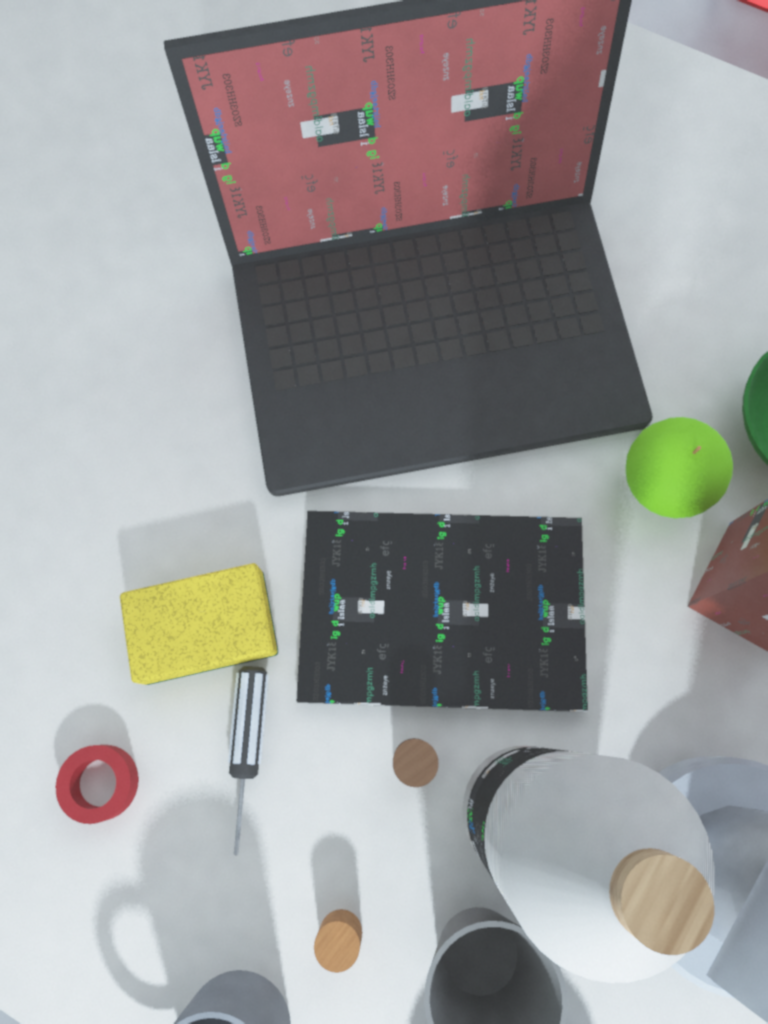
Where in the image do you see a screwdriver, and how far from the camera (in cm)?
(247, 731), 56.2 cm

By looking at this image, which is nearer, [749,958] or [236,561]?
[749,958]

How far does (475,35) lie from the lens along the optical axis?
1.747ft

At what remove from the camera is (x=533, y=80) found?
568 millimetres

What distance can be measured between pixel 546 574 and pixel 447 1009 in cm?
28.5

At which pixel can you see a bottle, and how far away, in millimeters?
[593, 859], 297 millimeters

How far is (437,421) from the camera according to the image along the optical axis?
0.628 metres

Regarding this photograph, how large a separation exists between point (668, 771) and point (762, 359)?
30.7cm

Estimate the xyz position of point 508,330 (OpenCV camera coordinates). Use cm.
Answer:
(9.9, -14.4, 64.6)

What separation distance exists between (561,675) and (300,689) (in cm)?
18.5

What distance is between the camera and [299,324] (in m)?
0.650

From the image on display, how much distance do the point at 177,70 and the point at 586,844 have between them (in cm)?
50.2

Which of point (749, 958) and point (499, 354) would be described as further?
point (499, 354)

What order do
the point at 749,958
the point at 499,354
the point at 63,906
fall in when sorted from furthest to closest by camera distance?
the point at 499,354
the point at 63,906
the point at 749,958

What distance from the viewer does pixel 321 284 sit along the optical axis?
659 millimetres

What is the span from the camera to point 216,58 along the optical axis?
516 millimetres

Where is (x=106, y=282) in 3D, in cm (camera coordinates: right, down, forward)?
(-23.1, -19.1, 67.8)

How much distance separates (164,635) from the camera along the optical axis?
57.1 cm

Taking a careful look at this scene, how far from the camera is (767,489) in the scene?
0.621 m
